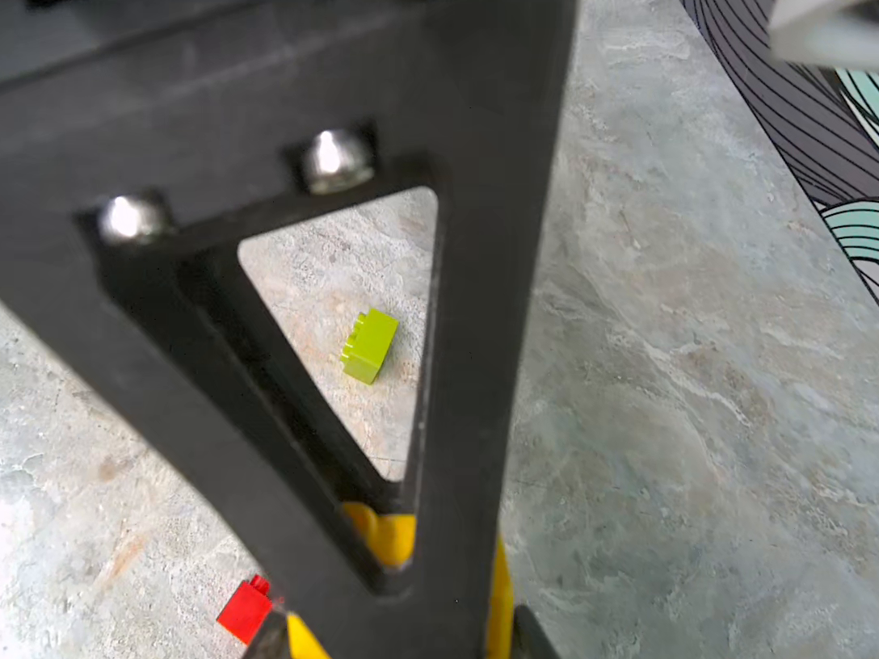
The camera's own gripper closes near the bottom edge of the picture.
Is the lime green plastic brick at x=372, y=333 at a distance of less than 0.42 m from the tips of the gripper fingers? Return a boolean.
True

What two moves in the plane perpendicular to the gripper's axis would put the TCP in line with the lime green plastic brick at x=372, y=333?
0.013 m to the left and 0.062 m down

